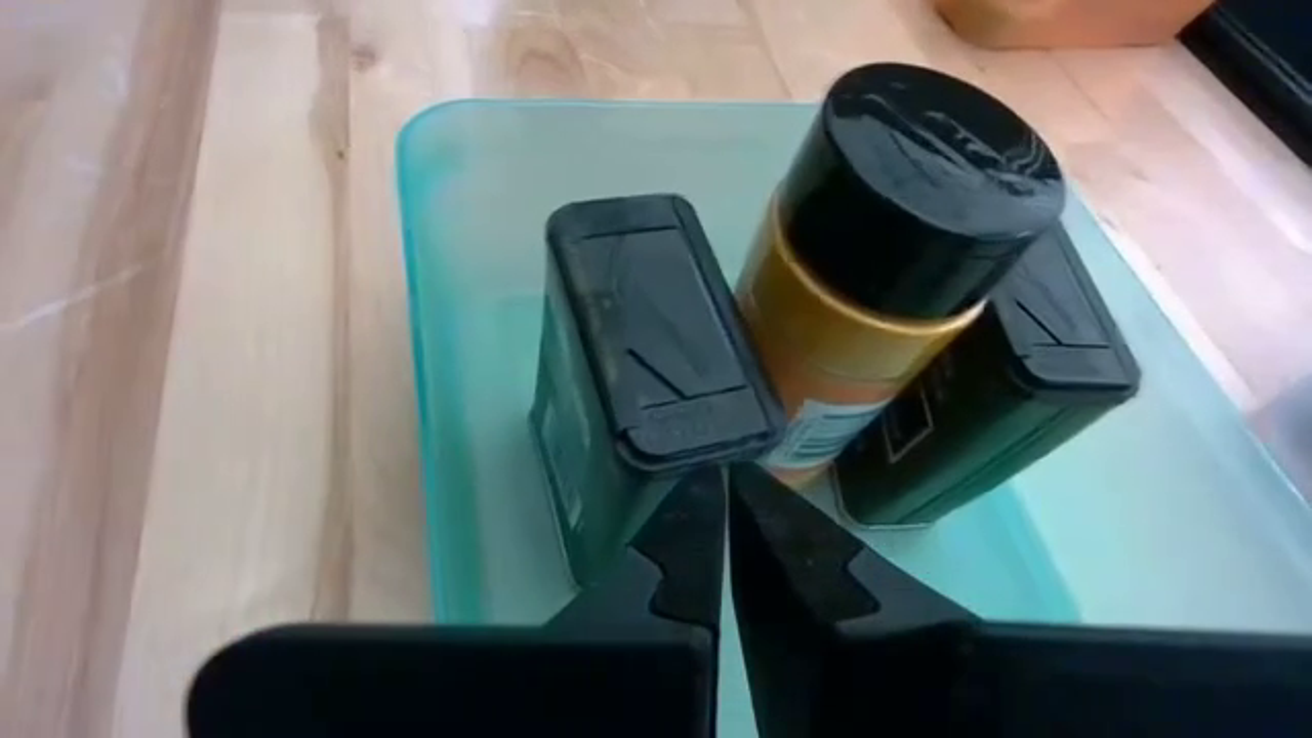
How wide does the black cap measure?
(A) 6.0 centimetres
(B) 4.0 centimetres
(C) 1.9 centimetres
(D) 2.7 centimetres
B
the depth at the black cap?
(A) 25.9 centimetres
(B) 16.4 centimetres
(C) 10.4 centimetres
C
